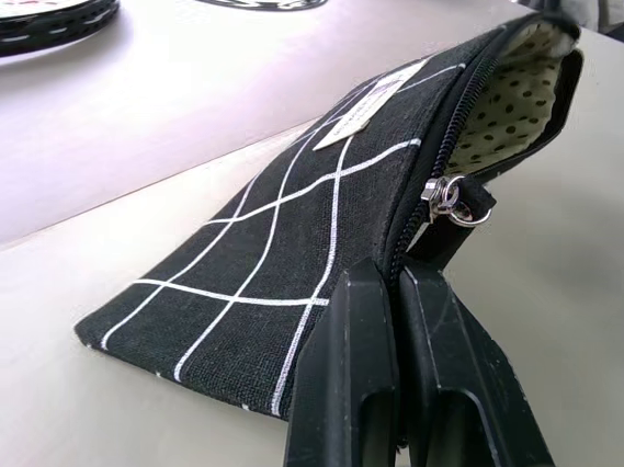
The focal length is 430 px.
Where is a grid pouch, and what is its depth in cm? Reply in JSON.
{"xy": [400, 158], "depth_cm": 10.9}
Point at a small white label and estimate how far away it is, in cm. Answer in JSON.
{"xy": [354, 121], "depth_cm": 15.0}
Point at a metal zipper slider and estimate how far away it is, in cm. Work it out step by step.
Location: (442, 191)
Endpoints: (456, 174), (456, 224)
Span in pixels = 224 − 174 = 50 px
Real span ≈ 1.1 cm
Distance from the camera = focal length × real span / span in pixels = 430 × 1.1 / 50 = 9.5 cm
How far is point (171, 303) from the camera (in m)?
0.15
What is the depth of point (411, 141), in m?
0.11
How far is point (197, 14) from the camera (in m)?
0.35
